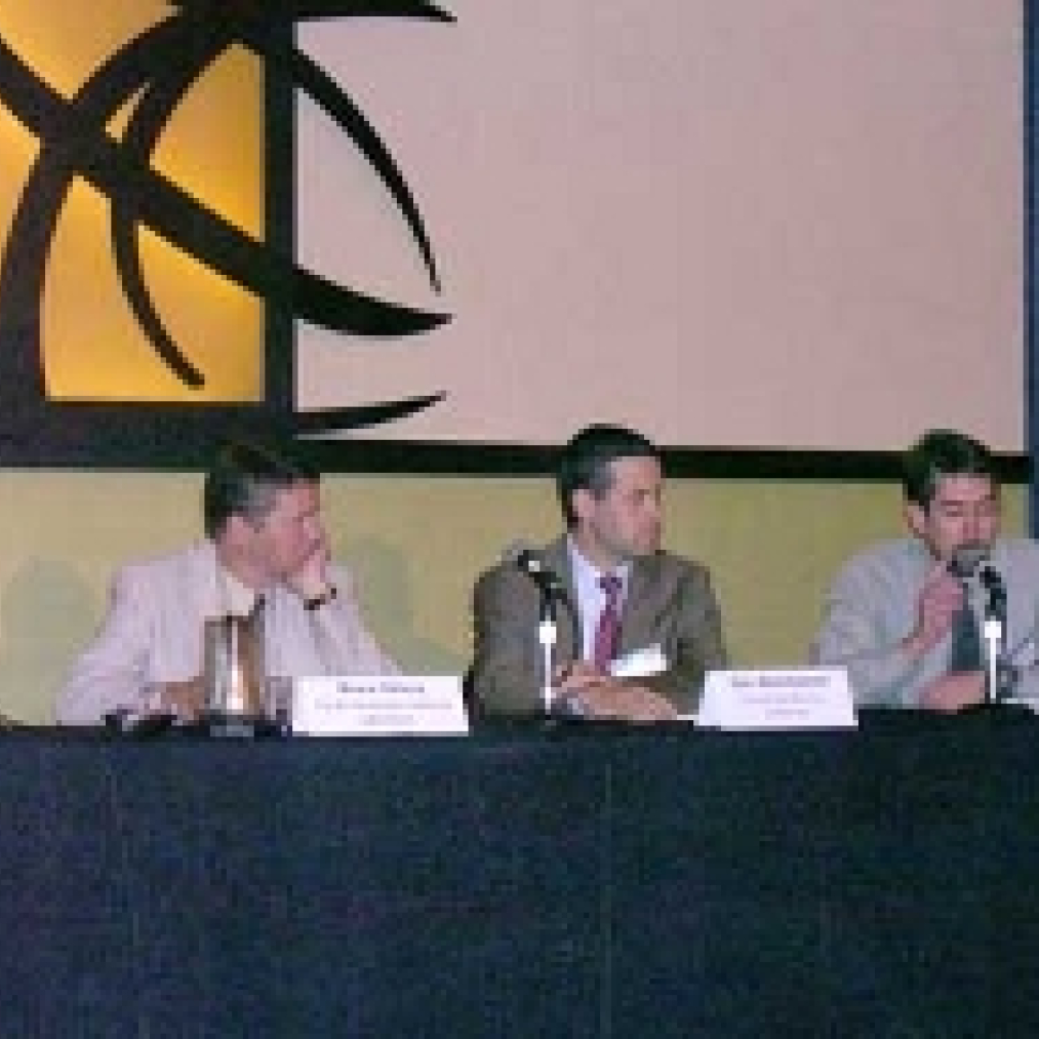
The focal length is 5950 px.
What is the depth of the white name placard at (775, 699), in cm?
825.0
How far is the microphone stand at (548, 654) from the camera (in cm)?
882.0
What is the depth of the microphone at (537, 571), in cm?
897.7
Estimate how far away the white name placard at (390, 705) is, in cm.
787.5
